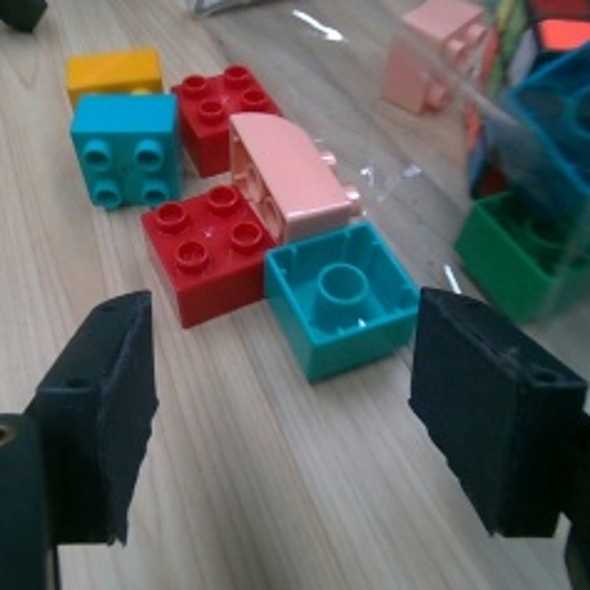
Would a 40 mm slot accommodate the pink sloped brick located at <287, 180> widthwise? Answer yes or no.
yes

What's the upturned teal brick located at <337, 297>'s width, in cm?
3 cm

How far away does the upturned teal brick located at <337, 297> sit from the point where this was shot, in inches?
6 in

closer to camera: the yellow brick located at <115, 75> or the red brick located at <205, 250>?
the red brick

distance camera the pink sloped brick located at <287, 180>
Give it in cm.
15 cm

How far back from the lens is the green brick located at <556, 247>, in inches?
6 in

